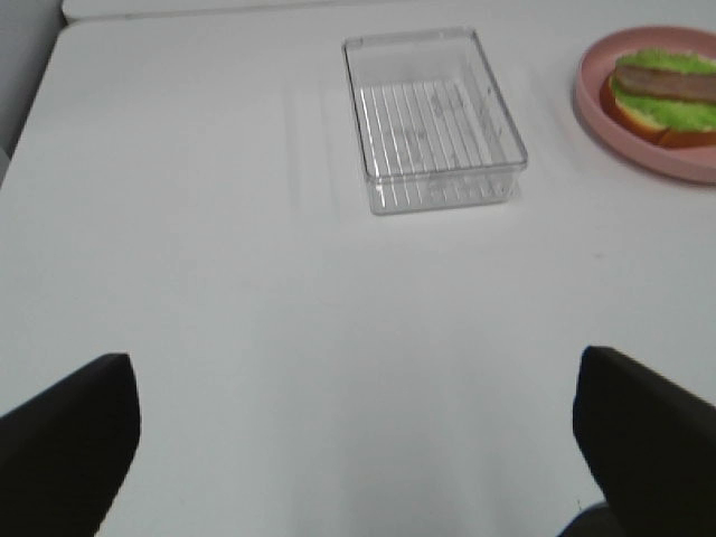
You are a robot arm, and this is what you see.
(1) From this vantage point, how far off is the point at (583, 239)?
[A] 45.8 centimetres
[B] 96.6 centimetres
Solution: A
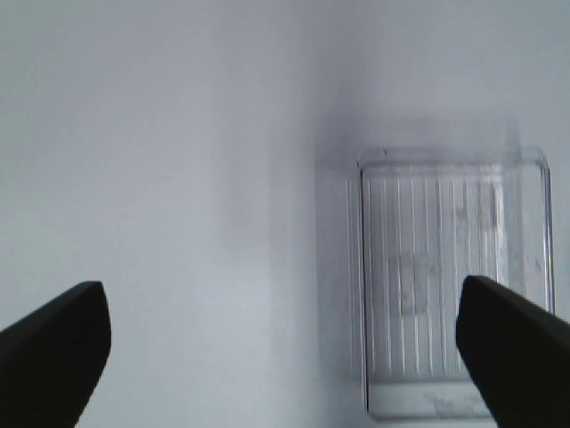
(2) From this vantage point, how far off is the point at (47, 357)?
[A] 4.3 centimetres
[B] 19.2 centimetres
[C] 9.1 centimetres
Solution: C
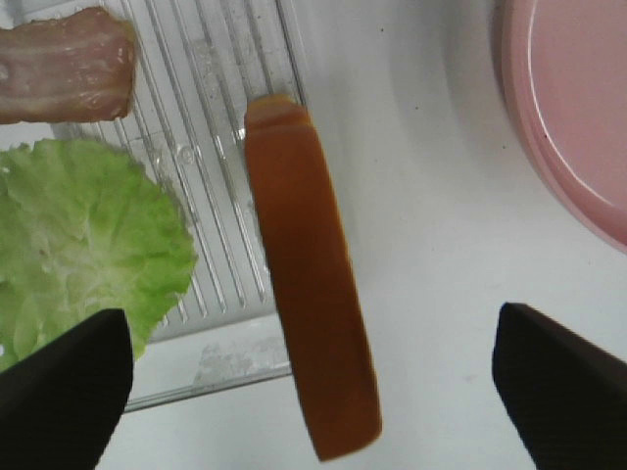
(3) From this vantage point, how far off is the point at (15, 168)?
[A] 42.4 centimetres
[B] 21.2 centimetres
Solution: B
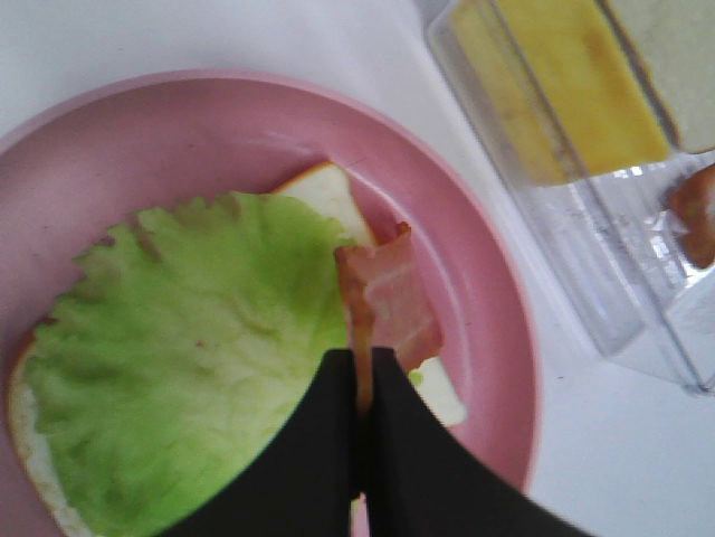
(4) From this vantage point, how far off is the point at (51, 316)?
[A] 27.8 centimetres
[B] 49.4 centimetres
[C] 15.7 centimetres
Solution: C
